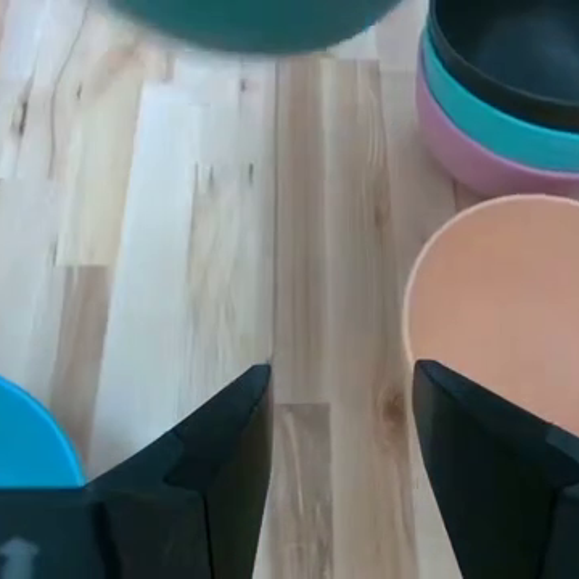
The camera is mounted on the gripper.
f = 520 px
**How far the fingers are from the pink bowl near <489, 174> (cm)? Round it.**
24 cm

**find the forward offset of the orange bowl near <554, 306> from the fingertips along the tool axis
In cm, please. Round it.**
19 cm

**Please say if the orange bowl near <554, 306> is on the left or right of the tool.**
right

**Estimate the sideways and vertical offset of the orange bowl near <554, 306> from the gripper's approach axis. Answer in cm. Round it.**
right by 14 cm / down by 6 cm

